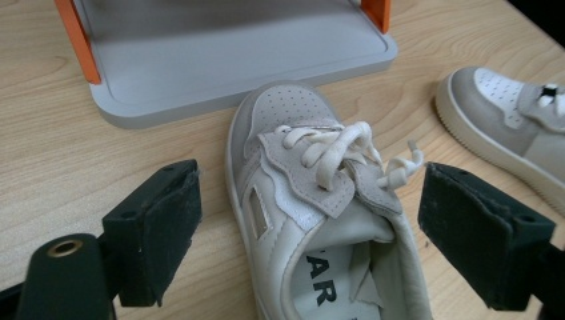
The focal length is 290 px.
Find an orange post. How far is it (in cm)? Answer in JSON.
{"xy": [381, 20], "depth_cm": 25.7}
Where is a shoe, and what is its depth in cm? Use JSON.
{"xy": [501, 112], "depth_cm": 21.3}
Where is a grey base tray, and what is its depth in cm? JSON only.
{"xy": [187, 52], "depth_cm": 20.3}
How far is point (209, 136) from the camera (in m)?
0.184
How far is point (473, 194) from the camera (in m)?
0.074
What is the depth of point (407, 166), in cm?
9.0
